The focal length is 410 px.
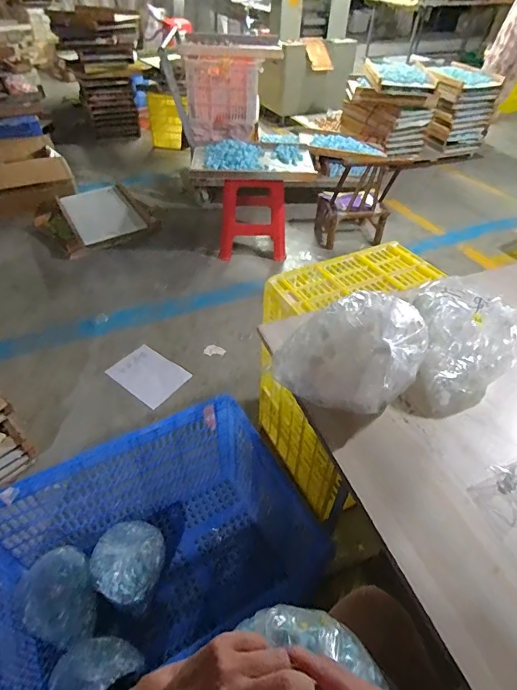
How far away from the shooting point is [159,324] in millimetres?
1702

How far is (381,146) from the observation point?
251.9 centimetres

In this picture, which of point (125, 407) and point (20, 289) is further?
point (20, 289)

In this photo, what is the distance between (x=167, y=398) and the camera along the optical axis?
147.3 centimetres

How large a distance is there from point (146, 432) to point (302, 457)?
0.456 m

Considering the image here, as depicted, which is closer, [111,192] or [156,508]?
[156,508]

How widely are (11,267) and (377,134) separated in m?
2.191

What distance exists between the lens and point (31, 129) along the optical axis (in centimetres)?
221.6

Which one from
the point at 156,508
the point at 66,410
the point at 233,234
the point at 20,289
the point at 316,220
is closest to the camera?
the point at 156,508

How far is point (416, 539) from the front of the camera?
0.498 metres

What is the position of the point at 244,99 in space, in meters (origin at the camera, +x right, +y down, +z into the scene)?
(-0.071, -1.251, 2.090)

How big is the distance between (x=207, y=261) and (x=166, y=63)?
973mm

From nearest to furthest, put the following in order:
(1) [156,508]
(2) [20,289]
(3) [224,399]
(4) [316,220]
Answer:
(3) [224,399] < (1) [156,508] < (2) [20,289] < (4) [316,220]

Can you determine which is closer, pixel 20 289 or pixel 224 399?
pixel 224 399

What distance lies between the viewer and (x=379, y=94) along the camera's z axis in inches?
97.12

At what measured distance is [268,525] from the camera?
116.2cm

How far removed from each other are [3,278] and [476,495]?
1.945m

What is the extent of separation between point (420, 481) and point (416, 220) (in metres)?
2.108

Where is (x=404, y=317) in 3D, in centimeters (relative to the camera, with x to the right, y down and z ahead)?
(20.3, -3.8, 56.9)

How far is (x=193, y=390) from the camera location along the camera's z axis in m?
1.518

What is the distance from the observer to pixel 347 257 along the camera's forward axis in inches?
44.02

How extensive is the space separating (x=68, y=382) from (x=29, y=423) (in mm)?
202

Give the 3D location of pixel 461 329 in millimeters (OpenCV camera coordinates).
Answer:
(322, -25, 650)
